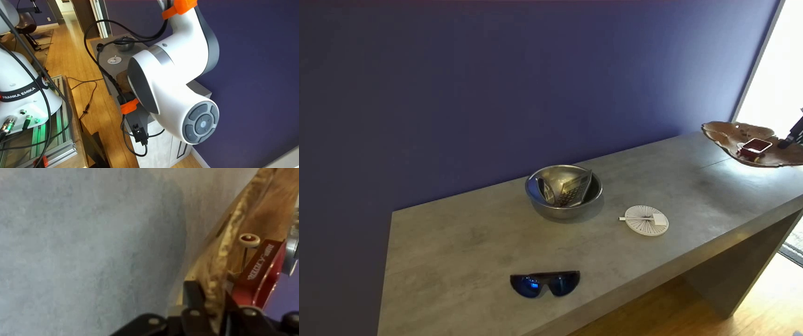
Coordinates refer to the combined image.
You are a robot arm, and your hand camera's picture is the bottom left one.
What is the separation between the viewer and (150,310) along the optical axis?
29.8cm

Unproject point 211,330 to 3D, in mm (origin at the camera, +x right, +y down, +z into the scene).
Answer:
(24, 30, 109)

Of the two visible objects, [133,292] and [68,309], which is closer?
[68,309]

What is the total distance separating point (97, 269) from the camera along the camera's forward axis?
0.21 metres

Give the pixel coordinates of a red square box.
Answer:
(255, 277)

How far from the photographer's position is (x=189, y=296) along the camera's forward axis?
5.75 inches

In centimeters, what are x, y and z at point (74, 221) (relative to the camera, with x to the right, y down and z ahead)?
(-4.7, -1.8, 18.1)

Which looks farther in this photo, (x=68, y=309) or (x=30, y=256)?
(x=68, y=309)

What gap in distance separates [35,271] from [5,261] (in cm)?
2.0

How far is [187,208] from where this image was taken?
309mm

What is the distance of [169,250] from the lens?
0.979 feet

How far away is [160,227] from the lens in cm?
27.3

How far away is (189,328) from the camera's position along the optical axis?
111 mm

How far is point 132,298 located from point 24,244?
5.02 inches

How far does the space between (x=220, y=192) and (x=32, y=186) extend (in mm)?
279

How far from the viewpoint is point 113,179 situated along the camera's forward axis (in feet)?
0.66

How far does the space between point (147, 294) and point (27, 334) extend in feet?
0.44
